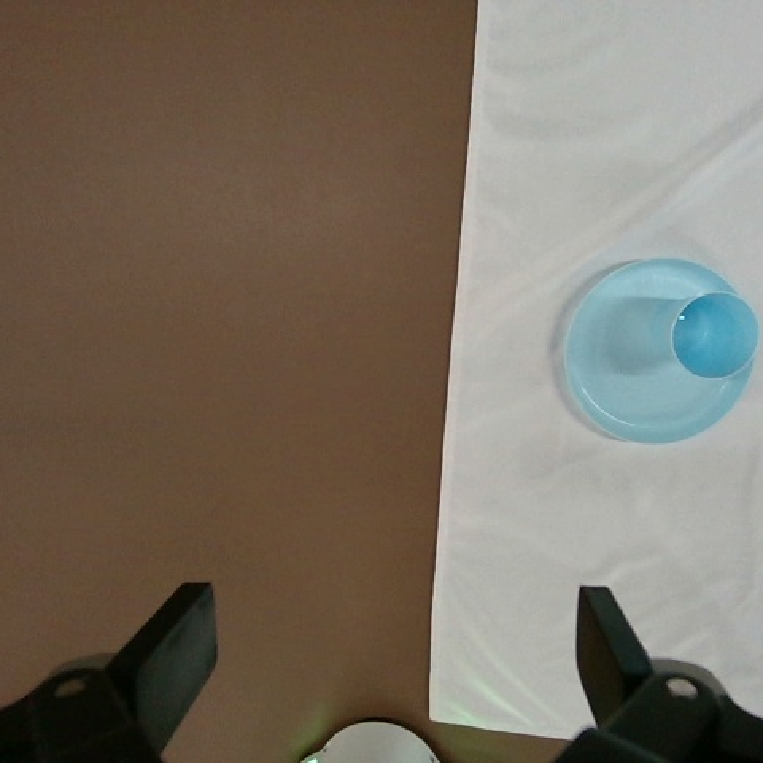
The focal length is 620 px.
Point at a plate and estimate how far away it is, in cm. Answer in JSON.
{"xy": [619, 375], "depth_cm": 62.1}
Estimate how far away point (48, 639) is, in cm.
71.6
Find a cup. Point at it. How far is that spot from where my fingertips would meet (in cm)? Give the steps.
Where the fingertips would meet: at (395, 621), depth ≈ 16.4 cm
Cup: at (714, 333), depth ≈ 57.8 cm
Ahead = object depth − fingertip depth = 57.8 − 16.4 = 41.4 cm
Right of the fingertips ≈ 27.4 cm
Down from the fingertips ≈ -11.4 cm
Straight-line distance = √(ahead² + right² + down²) = √(41.4² + 27.4² + (-11.4)²) = 50.9 cm
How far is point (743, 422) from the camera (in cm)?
62.8
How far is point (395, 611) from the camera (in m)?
0.688
